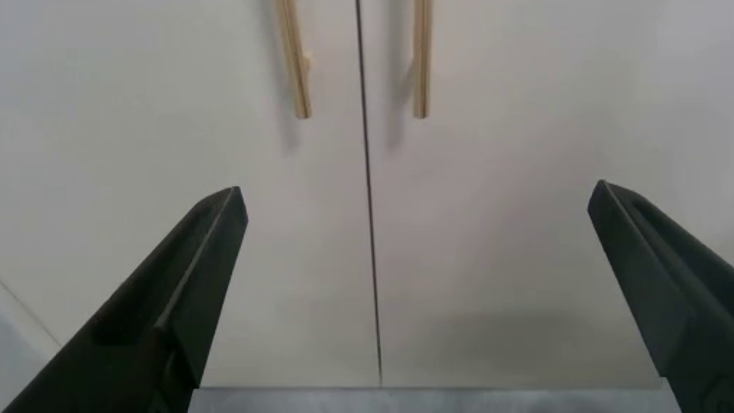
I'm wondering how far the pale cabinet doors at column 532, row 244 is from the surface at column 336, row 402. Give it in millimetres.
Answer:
Approximately 498 millimetres
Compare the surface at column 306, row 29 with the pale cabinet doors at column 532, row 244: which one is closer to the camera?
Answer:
The surface at column 306, row 29
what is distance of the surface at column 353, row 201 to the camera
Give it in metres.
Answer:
Approximately 0.405 metres
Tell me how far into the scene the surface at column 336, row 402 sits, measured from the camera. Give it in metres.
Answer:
Approximately 0.781 metres
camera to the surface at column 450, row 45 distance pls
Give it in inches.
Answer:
Approximately 12.0 inches
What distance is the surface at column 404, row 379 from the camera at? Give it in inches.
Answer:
Approximately 25.3 inches
